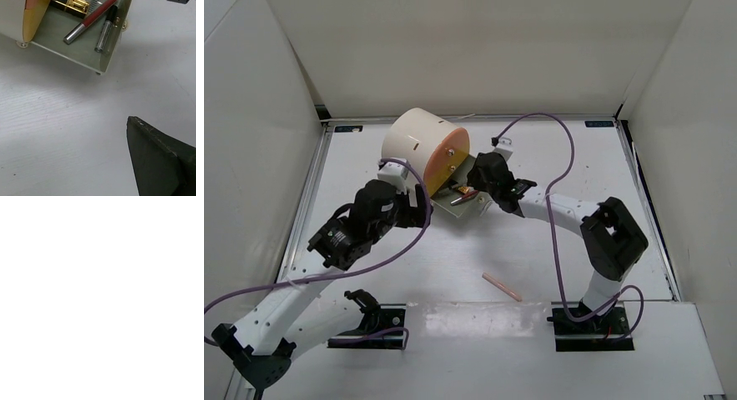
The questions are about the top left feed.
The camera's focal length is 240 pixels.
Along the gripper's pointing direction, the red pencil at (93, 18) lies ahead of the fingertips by 27 centimetres.
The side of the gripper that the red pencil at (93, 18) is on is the right.
